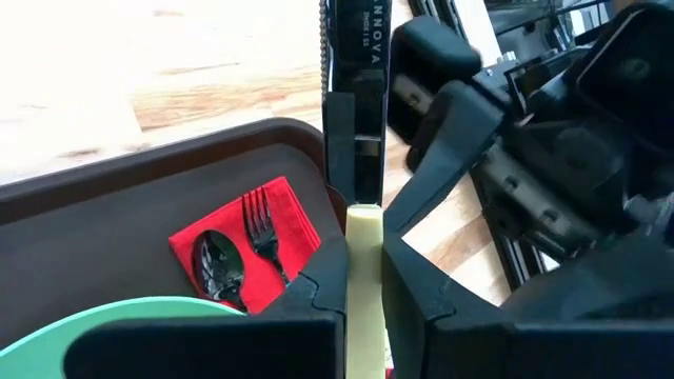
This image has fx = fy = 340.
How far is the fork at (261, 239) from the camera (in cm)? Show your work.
True size ≈ 2.4 cm
Edge pixels: (251, 243), (276, 236)
Size in the image = √((276 − 251)² + (243 − 236)²) = 26 px
Depth = focal length × true size / size in the image = 340 × 2.4 / 26 = 31.4 cm
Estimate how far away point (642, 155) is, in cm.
12.2
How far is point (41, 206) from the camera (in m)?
0.229
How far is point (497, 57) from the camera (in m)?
0.546
